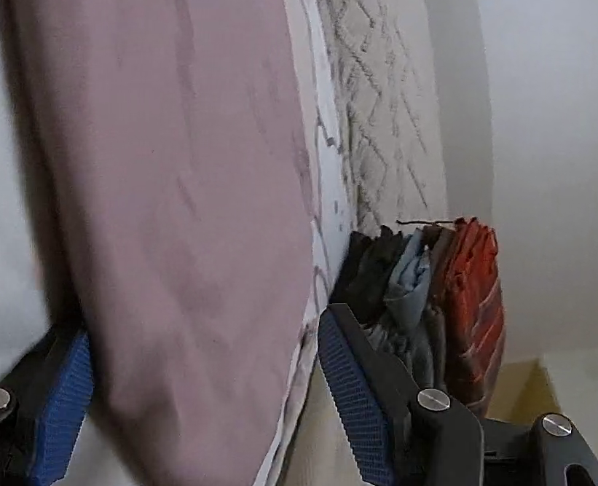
What's the camera depth reading for the spot at pixel <153, 309>, in centimetres? Its depth is about 12 centimetres.
How far off is the spot at pixel <143, 299> from whoever took this picture, in centimetres? That's 11 centimetres.
I want to know how far the spot at pixel <19, 243> is from the camera. Answer in centimetres. 8 centimetres from the camera.
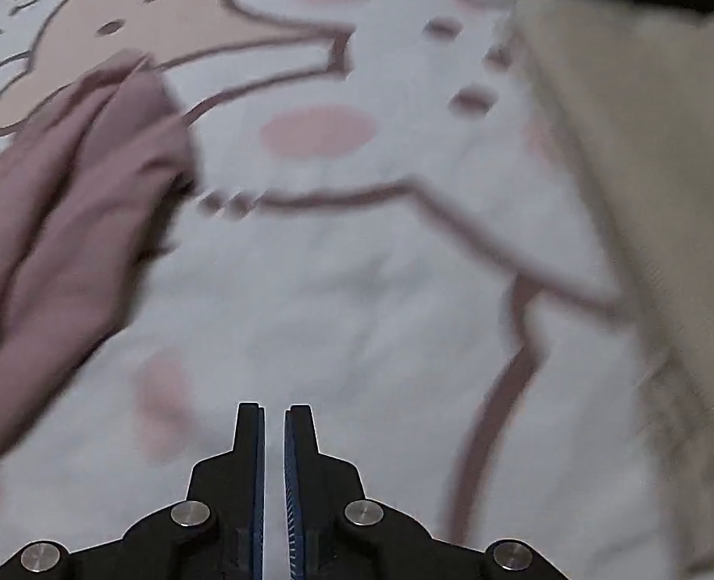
What's the camera depth reading for the spot at pixel <551, 329>, in centimetres? Its depth is about 19 centimetres.
How far off is the spot at pixel <527, 516> from whoever took this picture, in centimetres? That's 15 centimetres.
I want to know how far the spot at pixel <141, 386> is from the camera. Answer in centimetres. 18 centimetres from the camera.
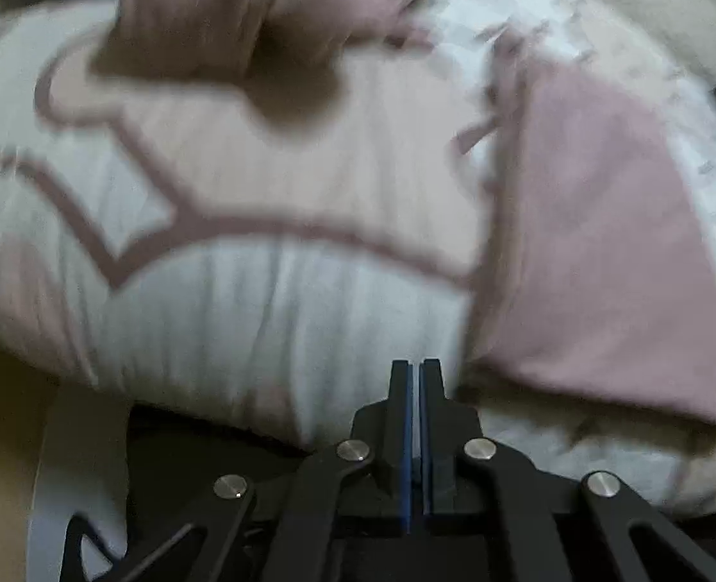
What's the camera depth reading for the spot at pixel <161, 319>, in centimetres? Its depth is about 14 centimetres.
How far off is the spot at pixel <339, 466> from whoever took this picture, in centimetres? That's 7 centimetres.
I want to know how far the spot at pixel <205, 72> is from the camera. Answer in centimetres. 16 centimetres from the camera.
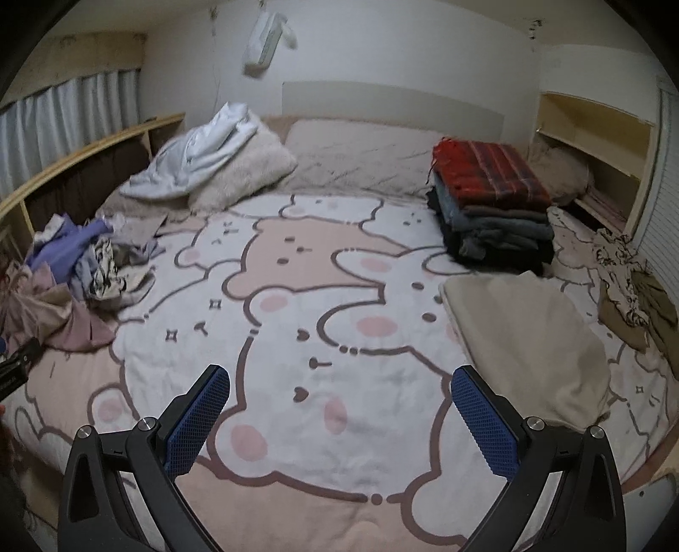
What's the camera depth reading for the spot at pixel <385, 457>, in centimetres? Its depth is about 24 centimetres.
How far off is the spot at pixel <335, 148> from whoever took this picture, in centimetres? That's 80 centimetres.
I want to know how far the spot at pixel <416, 428> is from the camera. Answer in centimetres. 27 centimetres from the camera.
